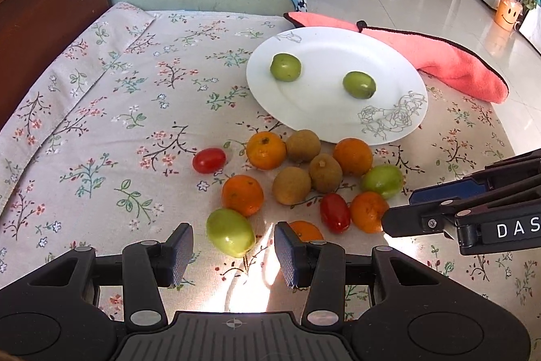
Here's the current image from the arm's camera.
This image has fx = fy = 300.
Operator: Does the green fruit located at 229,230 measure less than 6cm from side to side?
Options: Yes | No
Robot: Yes
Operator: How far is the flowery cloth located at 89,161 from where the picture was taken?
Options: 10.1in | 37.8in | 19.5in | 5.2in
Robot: 10.1in
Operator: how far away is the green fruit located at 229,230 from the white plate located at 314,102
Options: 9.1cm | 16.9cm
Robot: 16.9cm
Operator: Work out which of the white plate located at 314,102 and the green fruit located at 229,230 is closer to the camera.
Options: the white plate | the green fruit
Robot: the green fruit
